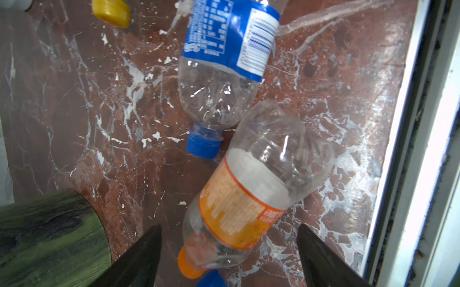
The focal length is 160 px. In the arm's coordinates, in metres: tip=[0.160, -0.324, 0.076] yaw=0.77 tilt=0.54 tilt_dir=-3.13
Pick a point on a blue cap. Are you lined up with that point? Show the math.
Blue cap: pixel (203, 147)
Going straight down, the gripper lands at: (233, 226)
Gap right in the image ≈ -0.039 m
Gap up in the image ≈ 0.042 m
Image right, in the arm's axes = (cos(yaw), sin(yaw)) = (cos(0.77), sin(0.77)) = (0.718, 0.696)
Image up, in the arm's axes = (-sin(yaw), cos(yaw)) = (-0.696, 0.718)
Move = gap right × image right + gap up × image up = -0.039 × (0.718, 0.696) + 0.042 × (-0.696, 0.718) = (-0.057, 0.003) m
Target = tip + move = (0.160, -0.324) + (-0.057, 0.003) = (0.103, -0.321) m
Distance to move = √((-0.057)² + 0.003²) = 0.057 m
Lined up (within 0.02 m)? 0.057 ≥ 0.02, so no
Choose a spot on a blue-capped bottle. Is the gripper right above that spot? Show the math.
Blue-capped bottle: pixel (232, 28)
Going straight down, the gripper lands at: (233, 226)
Gap right in the image ≈ -0.005 m
Gap up in the image ≈ 0.119 m
Image right, in the arm's axes = (cos(yaw), sin(yaw)) = (cos(0.77), sin(0.77)) = (0.718, 0.696)
Image up, in the arm's axes = (-sin(yaw), cos(yaw)) = (-0.696, 0.718)
Move = gap right × image right + gap up × image up = -0.005 × (0.718, 0.696) + 0.119 × (-0.696, 0.718) = (-0.086, 0.082) m
Target = tip + move = (0.160, -0.324) + (-0.086, 0.082) = (0.074, -0.242) m
Distance to move = √((-0.086)² + 0.082²) = 0.119 m
Lined up (within 0.02 m)? 0.119 ≥ 0.02, so no
